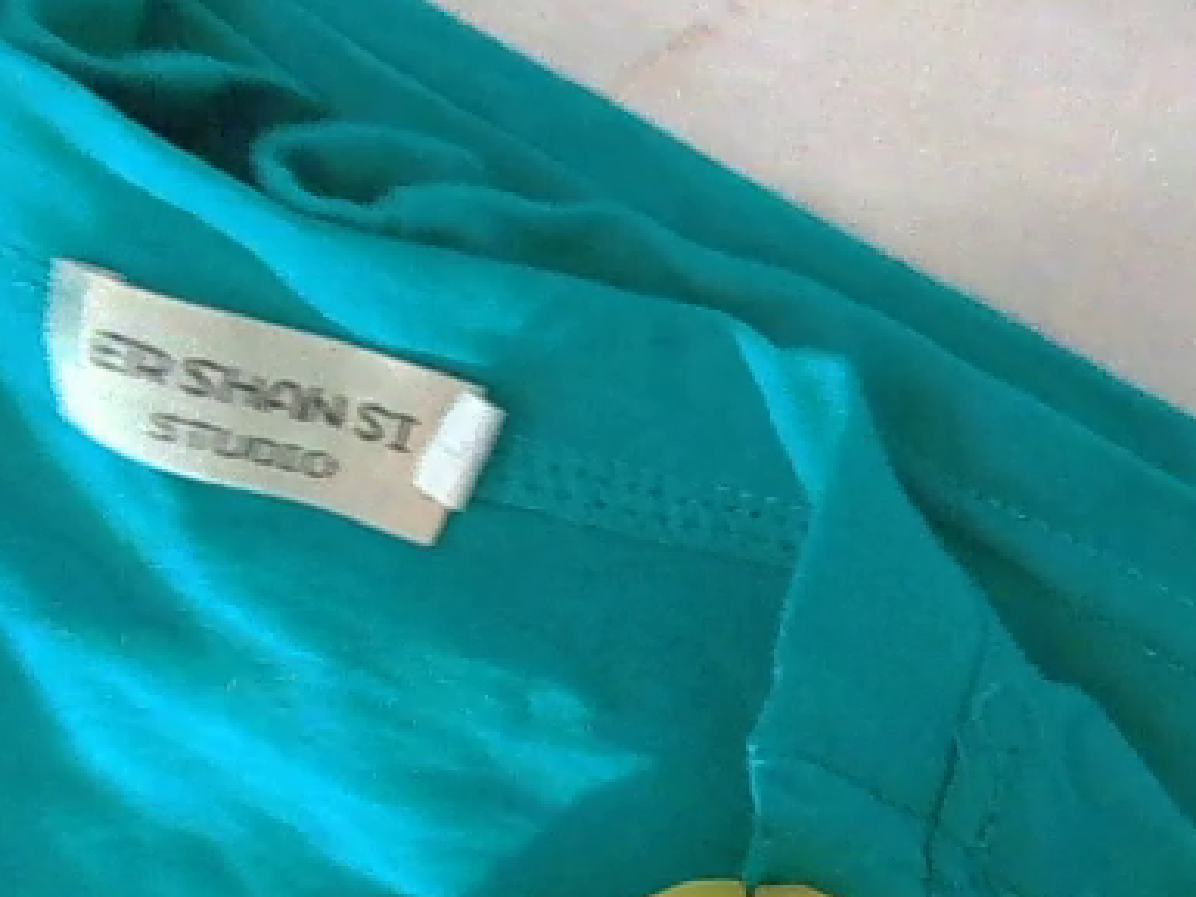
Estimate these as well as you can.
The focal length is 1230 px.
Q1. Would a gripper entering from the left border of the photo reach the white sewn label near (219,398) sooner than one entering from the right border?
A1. Yes.

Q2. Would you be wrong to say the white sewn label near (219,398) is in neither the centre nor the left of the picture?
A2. Yes.

